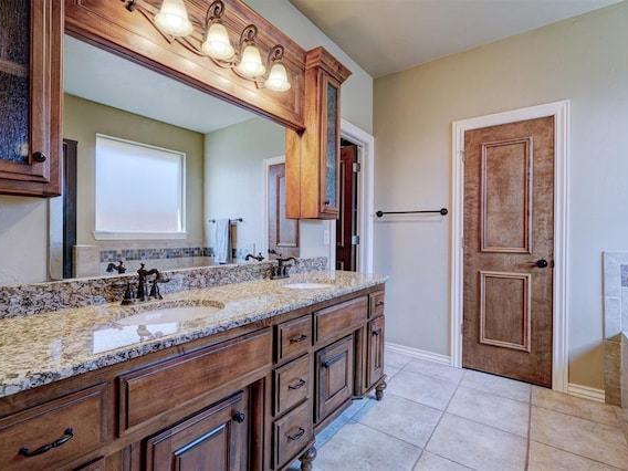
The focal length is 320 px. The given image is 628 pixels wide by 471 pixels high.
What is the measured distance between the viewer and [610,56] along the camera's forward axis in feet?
7.21

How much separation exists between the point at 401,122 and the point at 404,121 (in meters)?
0.02

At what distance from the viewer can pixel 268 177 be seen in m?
2.07

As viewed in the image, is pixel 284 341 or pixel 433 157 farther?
pixel 433 157

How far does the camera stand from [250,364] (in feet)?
3.84

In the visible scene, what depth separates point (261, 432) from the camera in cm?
122

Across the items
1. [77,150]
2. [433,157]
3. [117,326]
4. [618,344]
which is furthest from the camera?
[433,157]

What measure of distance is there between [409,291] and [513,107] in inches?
67.4

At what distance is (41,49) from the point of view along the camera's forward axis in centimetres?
94

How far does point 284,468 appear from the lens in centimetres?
133

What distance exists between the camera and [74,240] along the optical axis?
1200 millimetres

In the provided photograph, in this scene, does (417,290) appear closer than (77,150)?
No

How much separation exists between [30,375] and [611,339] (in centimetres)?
302

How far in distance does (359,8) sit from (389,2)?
0.20m

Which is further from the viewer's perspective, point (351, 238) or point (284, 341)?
point (351, 238)

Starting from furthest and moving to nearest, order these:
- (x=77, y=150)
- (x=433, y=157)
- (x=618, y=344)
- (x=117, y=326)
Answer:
(x=433, y=157) → (x=618, y=344) → (x=77, y=150) → (x=117, y=326)

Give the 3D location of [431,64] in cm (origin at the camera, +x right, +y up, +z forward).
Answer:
(104, 152, 287)

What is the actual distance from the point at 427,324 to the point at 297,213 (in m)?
1.63

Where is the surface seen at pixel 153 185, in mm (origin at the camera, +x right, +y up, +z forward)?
(-747, 233, 1470)

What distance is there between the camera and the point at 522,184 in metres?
2.49

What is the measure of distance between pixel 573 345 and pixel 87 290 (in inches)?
117

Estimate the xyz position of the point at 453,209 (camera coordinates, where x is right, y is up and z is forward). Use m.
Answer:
(1.19, 0.22, 2.75)

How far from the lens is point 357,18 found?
2.28 meters
